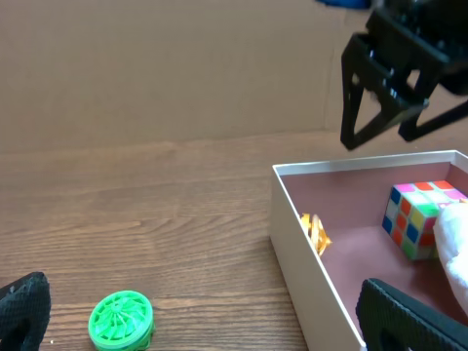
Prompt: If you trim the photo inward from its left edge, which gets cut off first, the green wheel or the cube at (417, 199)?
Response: The green wheel

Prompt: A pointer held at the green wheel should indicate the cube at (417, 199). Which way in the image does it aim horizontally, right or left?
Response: Right

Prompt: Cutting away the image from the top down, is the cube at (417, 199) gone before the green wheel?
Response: Yes

